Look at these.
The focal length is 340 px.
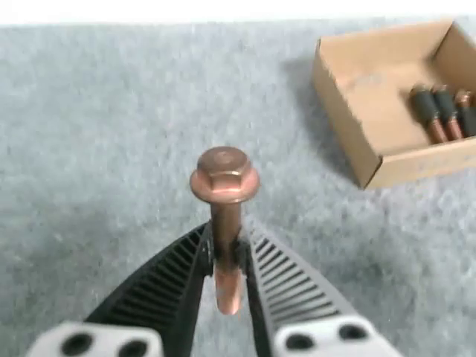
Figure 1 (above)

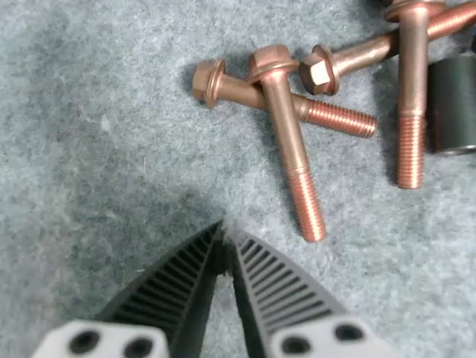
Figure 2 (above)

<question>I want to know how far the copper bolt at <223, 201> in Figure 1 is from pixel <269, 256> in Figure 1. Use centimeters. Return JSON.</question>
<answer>{"answer_cm": 2.3}</answer>
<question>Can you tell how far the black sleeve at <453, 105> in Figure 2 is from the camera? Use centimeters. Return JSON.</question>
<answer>{"answer_cm": 13.1}</answer>
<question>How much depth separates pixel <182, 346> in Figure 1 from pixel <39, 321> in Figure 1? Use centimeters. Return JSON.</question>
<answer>{"answer_cm": 17.1}</answer>
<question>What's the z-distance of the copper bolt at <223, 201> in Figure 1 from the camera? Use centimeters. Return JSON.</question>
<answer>{"answer_cm": 10.5}</answer>
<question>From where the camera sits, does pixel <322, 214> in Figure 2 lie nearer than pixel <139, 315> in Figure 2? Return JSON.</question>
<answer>{"answer": false}</answer>
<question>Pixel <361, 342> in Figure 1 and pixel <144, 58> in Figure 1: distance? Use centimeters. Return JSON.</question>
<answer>{"answer_cm": 43.1}</answer>
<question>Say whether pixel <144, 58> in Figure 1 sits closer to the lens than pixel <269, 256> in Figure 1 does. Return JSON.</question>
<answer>{"answer": false}</answer>
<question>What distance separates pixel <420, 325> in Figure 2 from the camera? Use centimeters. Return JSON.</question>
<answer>{"answer_cm": 13.3}</answer>
